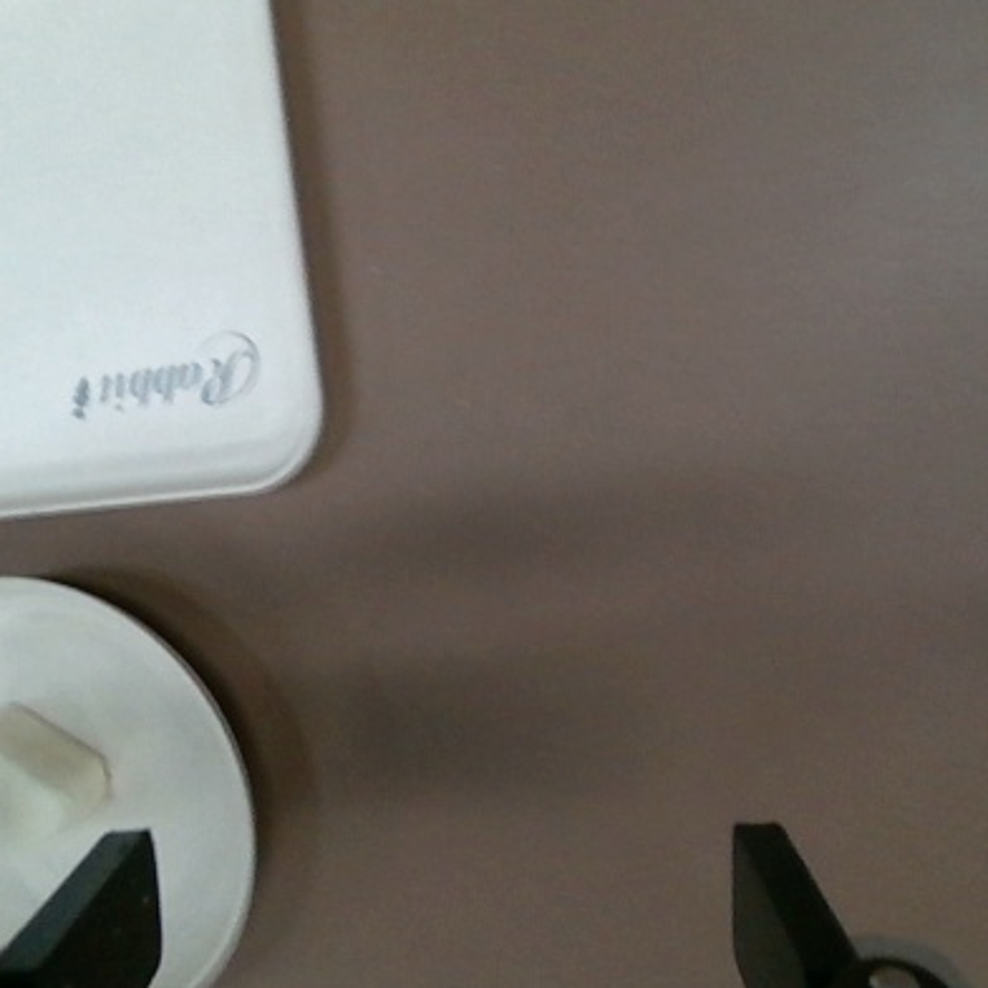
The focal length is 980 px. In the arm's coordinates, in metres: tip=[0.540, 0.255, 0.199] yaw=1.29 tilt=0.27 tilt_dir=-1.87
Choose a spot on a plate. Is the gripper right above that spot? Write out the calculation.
Plate: at (175, 827)
Spot straight below the gripper: (618, 595)
Gap right in the image ≈ -0.178 m
Gap up in the image ≈ -0.101 m
Image right, in the arm's axes = (cos(yaw), sin(yaw)) = (cos(1.29), sin(1.29)) = (0.277, 0.961)
Image up, in the arm's axes = (-sin(yaw), cos(yaw)) = (-0.961, 0.277)
Move = gap right × image right + gap up × image up = -0.178 × (0.277, 0.961) + (-0.101) × (-0.961, 0.277) = (0.048, -0.199) m
Goal = tip + move = (0.540, 0.255) + (0.048, -0.199) = (0.588, 0.056) m
Distance to move = √(0.048² + (-0.199)²) = 0.205 m
Lined up (within 0.02 m)? 0.205 ≥ 0.02, so no
